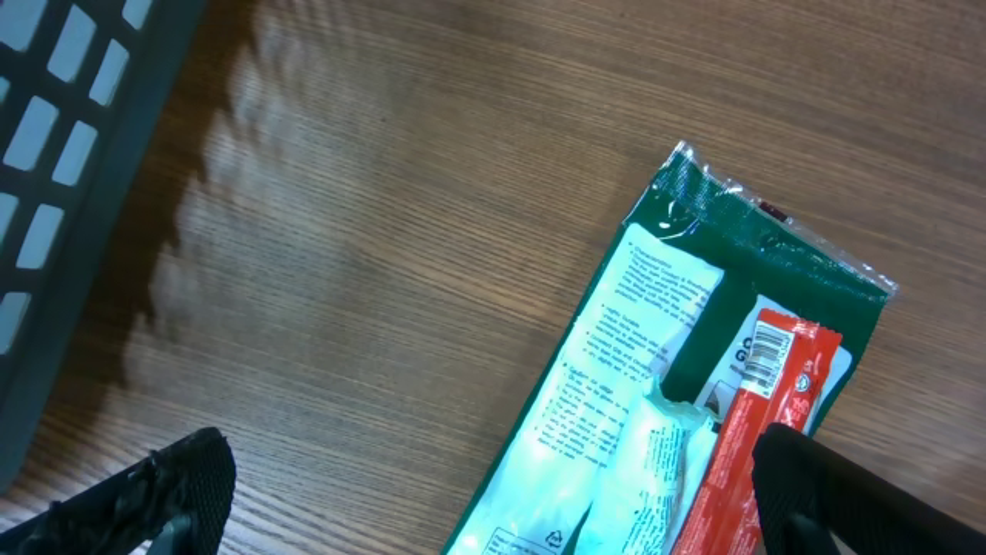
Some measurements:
Question: Must the end effector translate rightward to align with the green packet located at x=714, y=259? Yes or no?
Answer: yes

Question: From the fingertips, how far forward (along the gripper axis) is the green packet located at x=714, y=259? Use metres. A rough figure will do.
Answer: Along the tool axis, the green packet located at x=714, y=259 sits beyond the tool tip by 0.15 meters.

